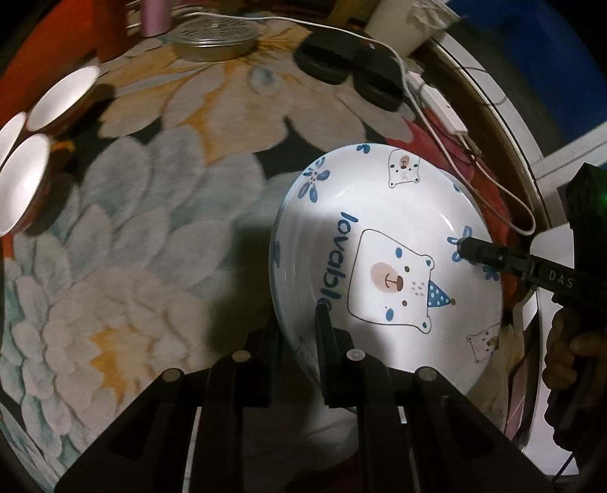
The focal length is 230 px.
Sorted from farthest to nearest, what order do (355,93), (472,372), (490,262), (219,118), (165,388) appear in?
(355,93), (219,118), (490,262), (472,372), (165,388)

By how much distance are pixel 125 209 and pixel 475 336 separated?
1.019 feet

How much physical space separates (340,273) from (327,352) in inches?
2.58

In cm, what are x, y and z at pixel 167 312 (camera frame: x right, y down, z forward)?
(-10.7, 4.7, 15.8)

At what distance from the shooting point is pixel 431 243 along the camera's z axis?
6.53 inches

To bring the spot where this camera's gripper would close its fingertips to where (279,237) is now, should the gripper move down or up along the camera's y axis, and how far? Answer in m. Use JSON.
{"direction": "up", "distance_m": 0.042}

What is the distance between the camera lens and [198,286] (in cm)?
17.1

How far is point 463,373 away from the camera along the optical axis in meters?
0.12

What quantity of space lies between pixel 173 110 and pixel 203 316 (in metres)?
0.22

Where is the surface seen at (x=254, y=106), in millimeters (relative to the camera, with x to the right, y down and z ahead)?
(-56, -172, 232)

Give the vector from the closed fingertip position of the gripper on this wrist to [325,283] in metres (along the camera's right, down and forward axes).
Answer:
(0.014, -0.017, 0.006)

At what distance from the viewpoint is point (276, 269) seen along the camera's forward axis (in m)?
0.10

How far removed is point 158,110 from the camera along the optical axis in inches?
7.50

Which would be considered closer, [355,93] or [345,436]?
[345,436]

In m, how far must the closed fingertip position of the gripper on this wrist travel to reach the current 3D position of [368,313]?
0.04

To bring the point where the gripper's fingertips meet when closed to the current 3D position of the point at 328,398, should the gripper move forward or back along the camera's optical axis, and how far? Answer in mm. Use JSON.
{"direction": "back", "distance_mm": 64}

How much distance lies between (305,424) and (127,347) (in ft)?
0.54

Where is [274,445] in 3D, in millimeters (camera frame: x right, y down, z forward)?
(-25, 169, 152)

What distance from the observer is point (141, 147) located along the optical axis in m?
0.18

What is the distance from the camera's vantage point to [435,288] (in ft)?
0.53

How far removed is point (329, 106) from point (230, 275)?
254mm

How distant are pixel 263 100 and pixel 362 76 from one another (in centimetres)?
18.3

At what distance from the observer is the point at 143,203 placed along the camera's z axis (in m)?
0.17

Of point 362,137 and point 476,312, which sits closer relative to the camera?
point 476,312

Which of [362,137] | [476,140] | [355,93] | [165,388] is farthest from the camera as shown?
[476,140]

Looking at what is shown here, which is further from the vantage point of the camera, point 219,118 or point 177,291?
point 219,118

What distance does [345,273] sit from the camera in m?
0.14
